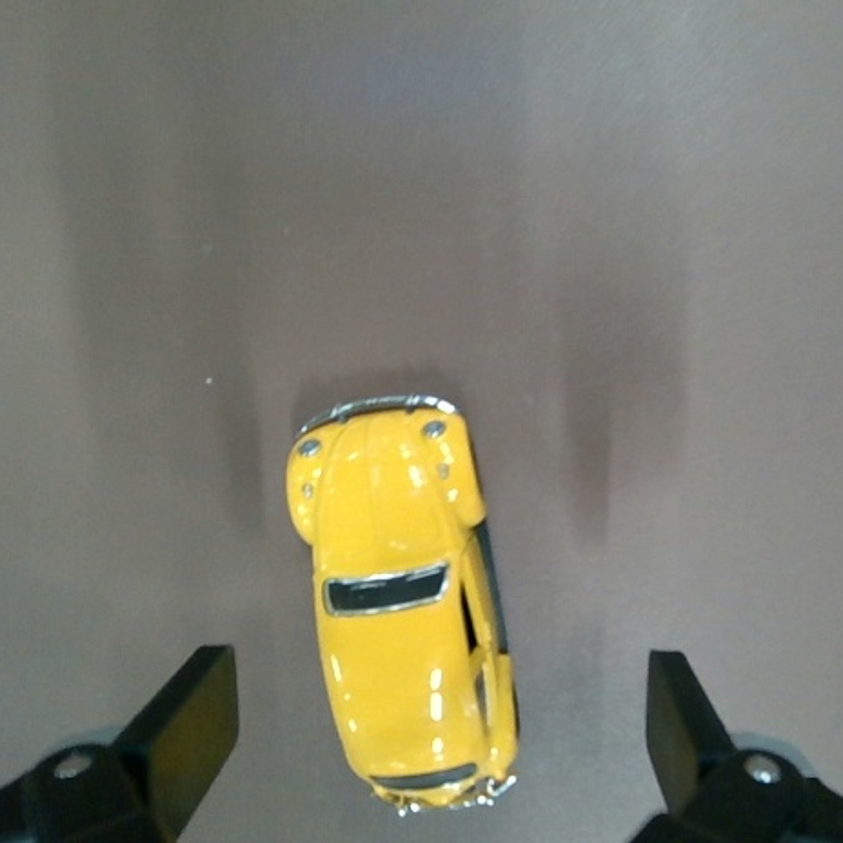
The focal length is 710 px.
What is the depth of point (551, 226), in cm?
17.5
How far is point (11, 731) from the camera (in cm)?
19.9
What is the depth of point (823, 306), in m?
0.177
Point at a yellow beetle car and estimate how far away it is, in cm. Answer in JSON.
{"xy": [387, 507], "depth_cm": 16.3}
